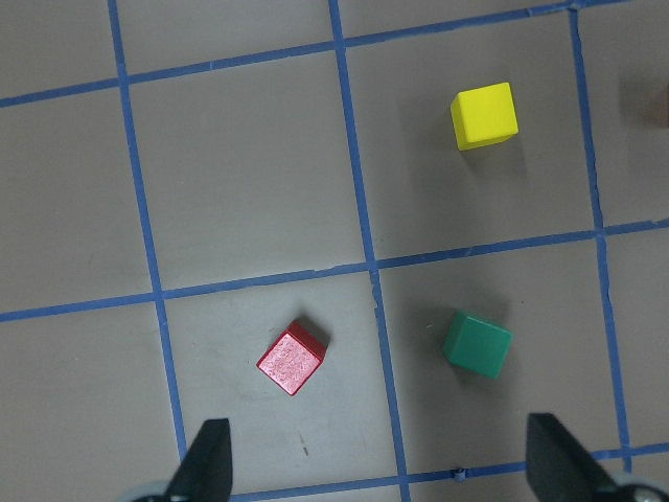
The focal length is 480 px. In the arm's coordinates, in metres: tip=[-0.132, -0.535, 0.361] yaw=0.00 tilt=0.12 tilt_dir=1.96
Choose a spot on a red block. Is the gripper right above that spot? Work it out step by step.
Red block: pixel (296, 355)
Going straight down, the gripper lands at: (367, 305)
Error right in the image ≈ -0.073 m
Error up in the image ≈ -0.043 m
Image right, in the arm's axes = (cos(yaw), sin(yaw)) = (cos(0.00), sin(0.00)) = (1.000, 0.000)
Image up, in the arm's axes = (-sin(yaw), cos(yaw)) = (0.000, 1.000)
Move = error right × image right + error up × image up = -0.073 × (1.000, 0.000) + (-0.043) × (0.000, 1.000) = (-0.073, -0.043) m
Goal = tip + move = (-0.132, -0.535) + (-0.073, -0.043) = (-0.205, -0.578) m
Distance to move = √((-0.073)² + (-0.043)²) = 0.085 m
Lined up (within 0.02 m)? 0.085 ≥ 0.02, so no
